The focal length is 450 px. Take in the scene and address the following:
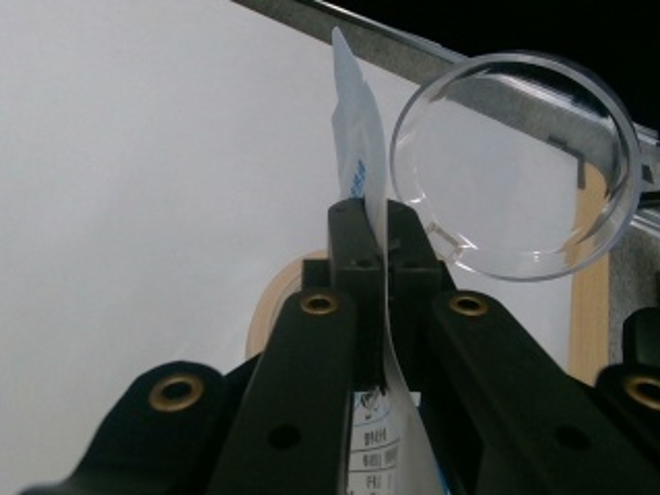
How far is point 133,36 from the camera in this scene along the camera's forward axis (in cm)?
33.8

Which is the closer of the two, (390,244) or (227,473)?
(227,473)

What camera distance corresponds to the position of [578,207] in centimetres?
36.6

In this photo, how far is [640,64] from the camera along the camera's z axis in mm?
1078

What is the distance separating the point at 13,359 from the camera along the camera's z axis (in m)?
0.22

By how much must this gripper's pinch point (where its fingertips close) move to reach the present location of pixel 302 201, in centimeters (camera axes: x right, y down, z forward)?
(-2.5, -2.7, 19.6)

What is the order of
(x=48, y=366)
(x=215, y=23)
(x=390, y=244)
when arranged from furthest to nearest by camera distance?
(x=215, y=23), (x=48, y=366), (x=390, y=244)

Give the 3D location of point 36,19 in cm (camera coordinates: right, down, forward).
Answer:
(-21.1, -16.4, 32.3)

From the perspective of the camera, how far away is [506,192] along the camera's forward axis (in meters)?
0.35

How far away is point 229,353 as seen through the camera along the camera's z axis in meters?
0.25

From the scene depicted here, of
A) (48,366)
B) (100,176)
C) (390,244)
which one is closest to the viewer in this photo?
(390,244)

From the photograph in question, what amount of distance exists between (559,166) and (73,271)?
373 millimetres

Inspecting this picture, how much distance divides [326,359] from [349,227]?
0.144ft

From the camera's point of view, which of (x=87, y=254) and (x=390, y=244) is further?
(x=87, y=254)

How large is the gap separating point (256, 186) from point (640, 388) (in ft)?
0.86

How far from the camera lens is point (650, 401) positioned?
0.06 m

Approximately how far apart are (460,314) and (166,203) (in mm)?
242

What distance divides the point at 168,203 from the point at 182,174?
24 mm

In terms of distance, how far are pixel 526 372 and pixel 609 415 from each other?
12 mm

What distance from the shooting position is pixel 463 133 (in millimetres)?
372

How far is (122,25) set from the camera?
1.115ft

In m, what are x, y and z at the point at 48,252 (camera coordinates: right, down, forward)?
(-0.155, 0.003, 0.249)

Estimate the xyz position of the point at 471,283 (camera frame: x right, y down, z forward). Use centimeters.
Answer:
(9.7, 2.5, 30.4)

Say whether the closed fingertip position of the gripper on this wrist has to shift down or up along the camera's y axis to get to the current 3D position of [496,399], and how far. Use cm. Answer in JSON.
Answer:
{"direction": "down", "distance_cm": 2.4}

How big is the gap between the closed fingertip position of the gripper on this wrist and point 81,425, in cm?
18.8

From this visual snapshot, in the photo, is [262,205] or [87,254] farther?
[262,205]

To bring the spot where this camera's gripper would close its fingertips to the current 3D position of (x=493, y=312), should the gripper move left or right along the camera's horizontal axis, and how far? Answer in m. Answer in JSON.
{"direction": "right", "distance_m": 0.021}
